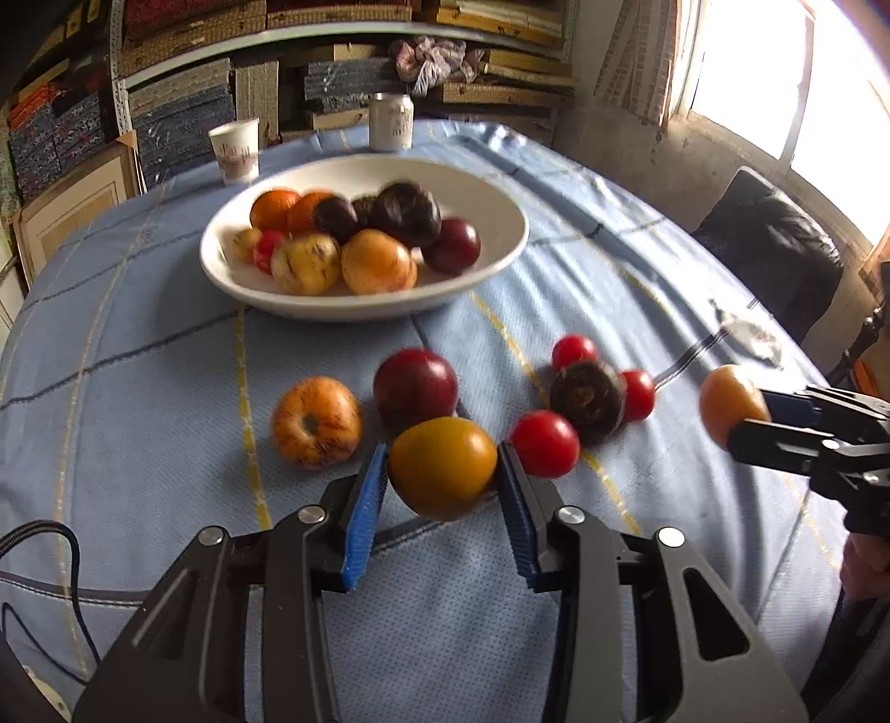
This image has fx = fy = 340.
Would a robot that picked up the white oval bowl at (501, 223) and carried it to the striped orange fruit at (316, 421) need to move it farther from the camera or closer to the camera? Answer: closer
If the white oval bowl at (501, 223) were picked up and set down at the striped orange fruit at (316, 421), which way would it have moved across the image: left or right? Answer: left
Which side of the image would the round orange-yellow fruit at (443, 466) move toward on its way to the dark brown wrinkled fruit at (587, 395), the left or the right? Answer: right
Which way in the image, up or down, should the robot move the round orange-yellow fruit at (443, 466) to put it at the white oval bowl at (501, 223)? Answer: up
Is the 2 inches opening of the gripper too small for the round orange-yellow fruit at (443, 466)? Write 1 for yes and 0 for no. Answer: 0
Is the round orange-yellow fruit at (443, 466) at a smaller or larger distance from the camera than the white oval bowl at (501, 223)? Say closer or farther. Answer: closer
